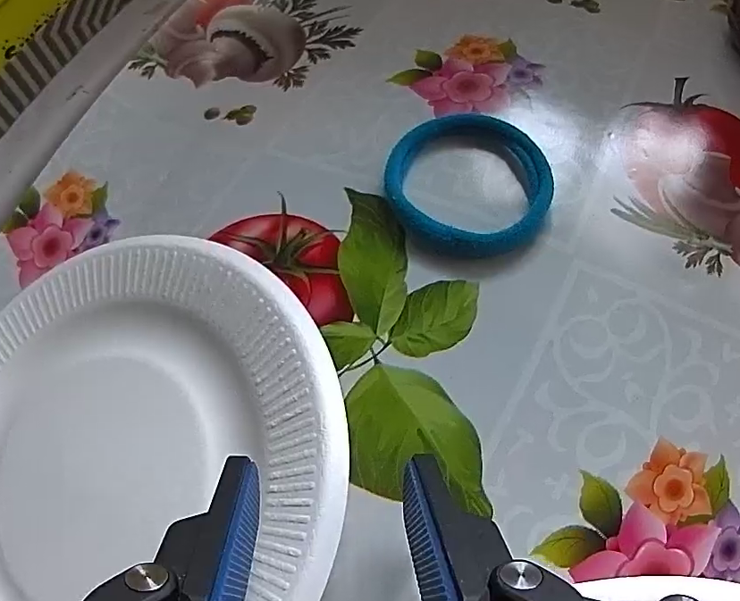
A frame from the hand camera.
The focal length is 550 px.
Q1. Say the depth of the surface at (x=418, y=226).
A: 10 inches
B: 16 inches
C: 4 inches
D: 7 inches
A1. D

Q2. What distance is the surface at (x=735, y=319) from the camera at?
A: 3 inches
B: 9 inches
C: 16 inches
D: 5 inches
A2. D

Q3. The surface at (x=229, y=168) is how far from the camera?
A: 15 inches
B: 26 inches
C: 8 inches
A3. C

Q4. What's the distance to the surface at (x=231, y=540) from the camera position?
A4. 3 inches

